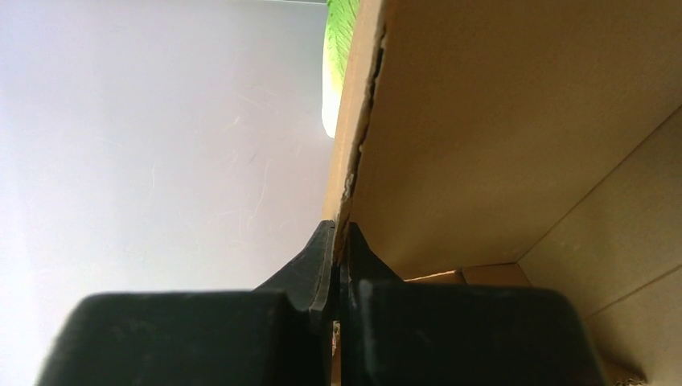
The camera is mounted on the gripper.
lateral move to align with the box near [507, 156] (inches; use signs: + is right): 3.9
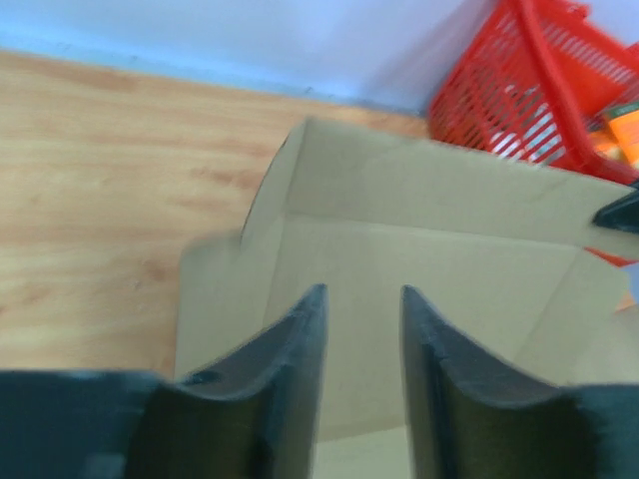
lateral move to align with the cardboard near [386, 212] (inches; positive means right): 0.5
